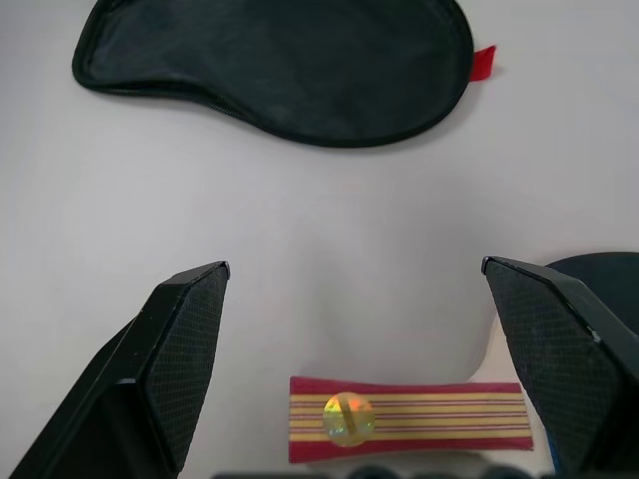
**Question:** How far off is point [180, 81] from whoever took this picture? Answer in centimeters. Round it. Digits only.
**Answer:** 23

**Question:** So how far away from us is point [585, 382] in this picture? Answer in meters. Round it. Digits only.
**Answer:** 0.07

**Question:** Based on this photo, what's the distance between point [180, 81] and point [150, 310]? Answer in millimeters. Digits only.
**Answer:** 200

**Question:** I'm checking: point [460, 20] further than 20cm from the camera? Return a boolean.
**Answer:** True

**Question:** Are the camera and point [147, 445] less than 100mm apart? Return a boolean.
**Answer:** True

